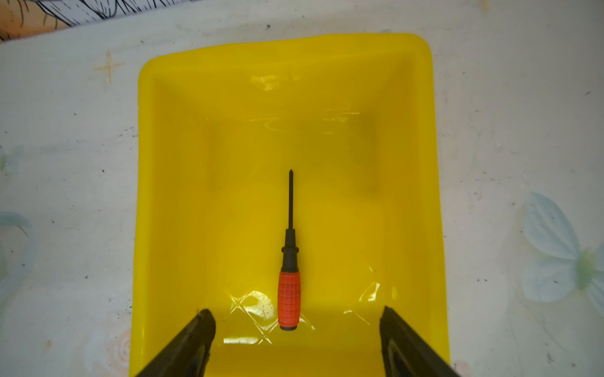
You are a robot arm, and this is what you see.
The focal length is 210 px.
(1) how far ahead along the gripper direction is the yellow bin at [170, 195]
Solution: about 6.8cm
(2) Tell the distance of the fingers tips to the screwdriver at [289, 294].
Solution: about 8.0cm
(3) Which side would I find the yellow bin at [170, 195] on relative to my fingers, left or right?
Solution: left
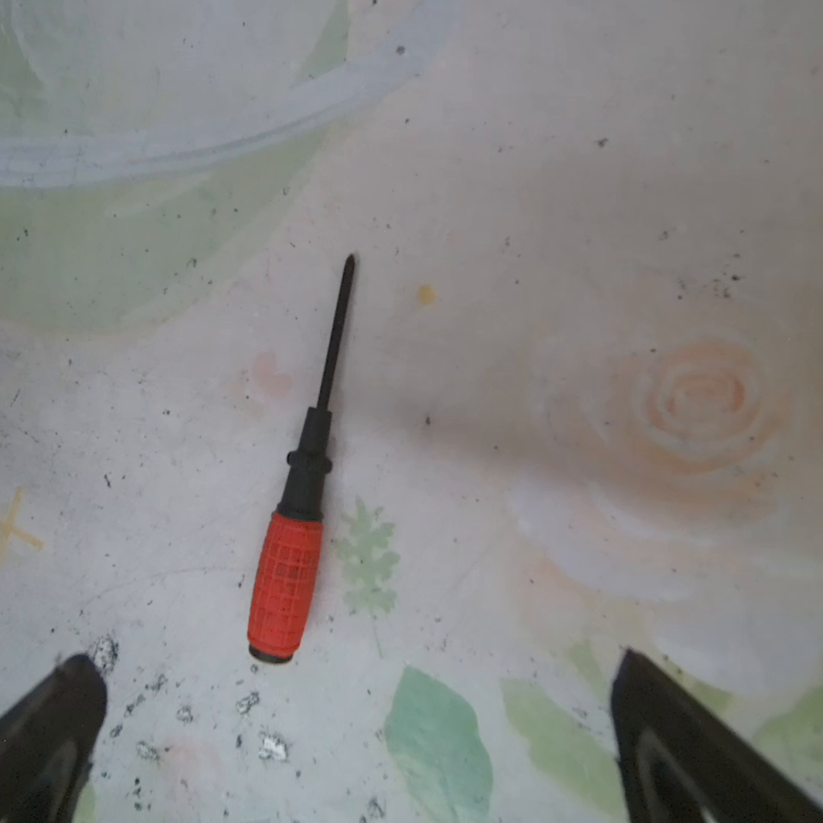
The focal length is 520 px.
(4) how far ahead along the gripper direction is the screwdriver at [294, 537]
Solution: about 6.2cm
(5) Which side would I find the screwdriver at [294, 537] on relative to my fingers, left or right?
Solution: left
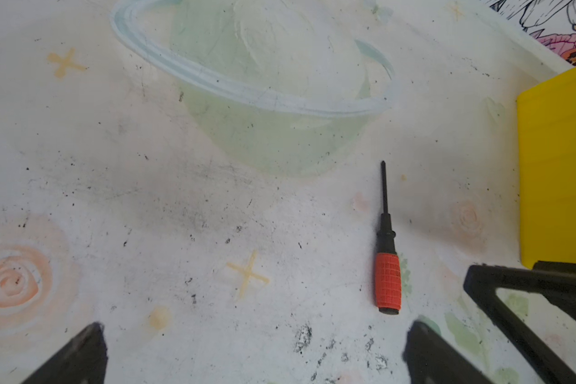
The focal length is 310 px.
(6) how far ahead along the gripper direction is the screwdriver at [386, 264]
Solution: about 12.4cm
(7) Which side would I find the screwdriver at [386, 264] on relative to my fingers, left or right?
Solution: right
